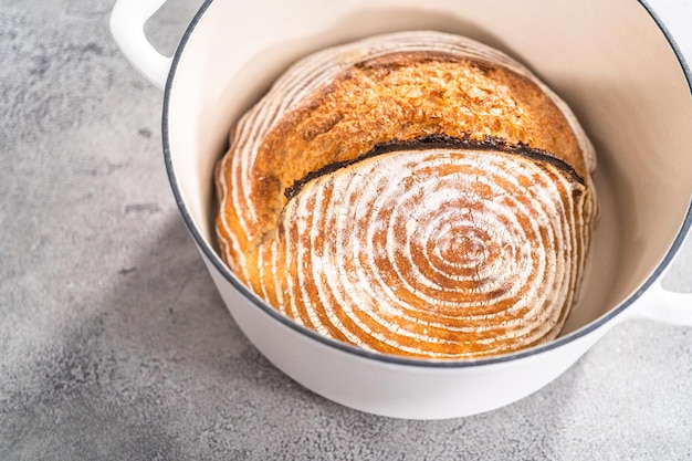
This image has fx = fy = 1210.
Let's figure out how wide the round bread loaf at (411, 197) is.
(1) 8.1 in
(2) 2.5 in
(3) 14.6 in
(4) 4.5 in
1
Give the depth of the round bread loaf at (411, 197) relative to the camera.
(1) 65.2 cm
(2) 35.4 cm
1
